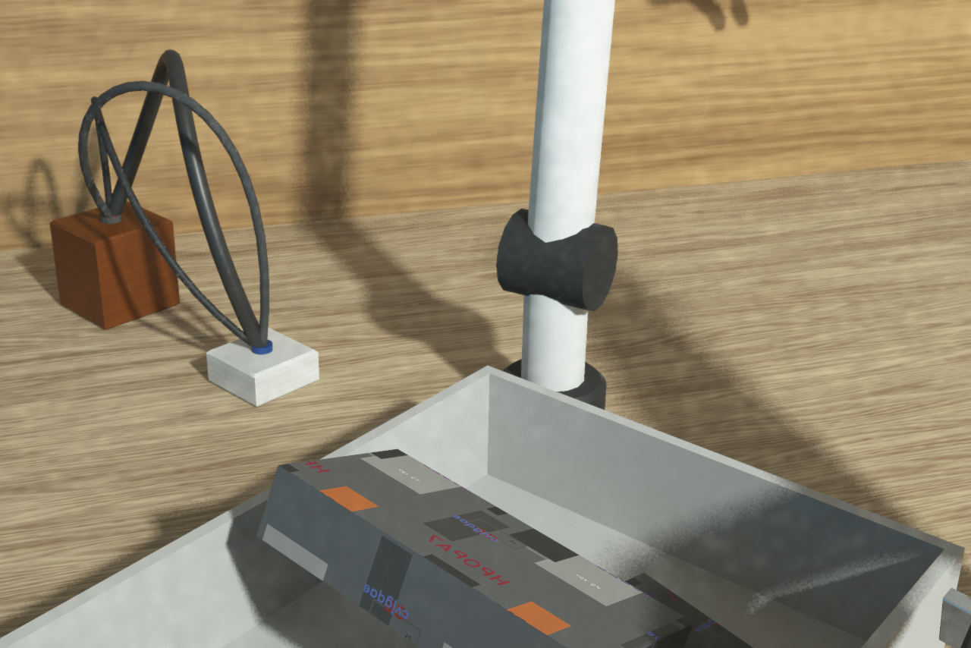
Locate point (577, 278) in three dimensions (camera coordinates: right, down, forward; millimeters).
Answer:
(57, -28, 822)

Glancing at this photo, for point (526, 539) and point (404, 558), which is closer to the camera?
point (404, 558)

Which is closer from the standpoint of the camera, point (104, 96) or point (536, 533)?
point (536, 533)

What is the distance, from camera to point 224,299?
1.08m

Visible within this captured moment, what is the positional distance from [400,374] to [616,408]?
0.16 metres

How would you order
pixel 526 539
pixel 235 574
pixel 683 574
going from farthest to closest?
1. pixel 683 574
2. pixel 235 574
3. pixel 526 539

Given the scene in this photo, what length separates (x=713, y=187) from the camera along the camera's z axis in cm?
134.7

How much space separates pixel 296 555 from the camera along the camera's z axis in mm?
613

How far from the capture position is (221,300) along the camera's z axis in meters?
1.08

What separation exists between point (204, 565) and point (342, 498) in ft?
0.32

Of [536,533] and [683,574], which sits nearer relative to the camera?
[536,533]

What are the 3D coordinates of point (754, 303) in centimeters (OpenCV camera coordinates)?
(22.1, -1.7, 109.1)

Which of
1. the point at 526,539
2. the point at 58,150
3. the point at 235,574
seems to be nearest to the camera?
the point at 526,539

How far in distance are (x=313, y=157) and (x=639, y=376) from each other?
0.41 meters

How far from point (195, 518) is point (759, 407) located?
0.40 meters

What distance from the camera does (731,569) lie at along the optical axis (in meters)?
0.74

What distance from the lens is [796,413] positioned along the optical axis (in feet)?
3.04

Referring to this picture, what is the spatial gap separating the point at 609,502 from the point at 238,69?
0.58 m

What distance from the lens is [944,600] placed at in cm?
42.1

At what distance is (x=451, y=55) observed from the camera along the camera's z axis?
121.5cm

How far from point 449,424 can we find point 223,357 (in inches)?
8.53

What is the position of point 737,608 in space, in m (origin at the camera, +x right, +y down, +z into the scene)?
(0.137, 0.155, 0.722)

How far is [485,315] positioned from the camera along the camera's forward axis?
1062mm
